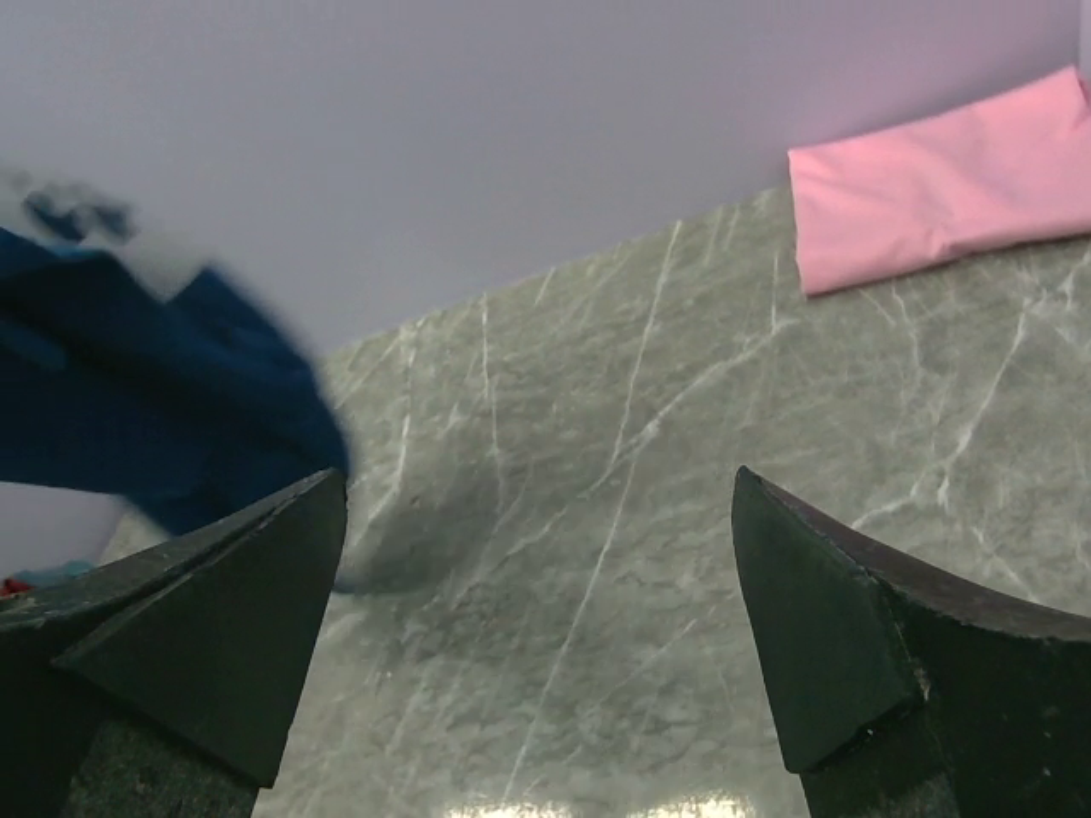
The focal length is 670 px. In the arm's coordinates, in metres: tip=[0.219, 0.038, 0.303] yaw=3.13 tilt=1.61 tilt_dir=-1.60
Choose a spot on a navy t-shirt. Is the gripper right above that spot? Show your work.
Navy t-shirt: at (152, 409)
Spot straight below the gripper: (818, 785)
Error right in the picture: about -0.244 m
Error up in the picture: about 0.140 m
Picture right, in the arm's axes = (cos(yaw), sin(yaw)) = (cos(3.13), sin(3.13)) = (-1.000, 0.012)
Picture up, in the arm's axes = (-sin(yaw), cos(yaw)) = (-0.012, -1.000)
Move = error right * picture right + error up * picture up = -0.244 * (-1.000, 0.012) + 0.140 * (-0.012, -1.000) = (0.242, -0.143) m
Target = tip + move = (0.219, 0.038) + (0.242, -0.143) = (0.461, -0.105) m
Length of the move = sqrt(0.242^2 + (-0.143)^2) = 0.281 m
Lined up (within 0.02 m)? 0.281 >= 0.02, so no
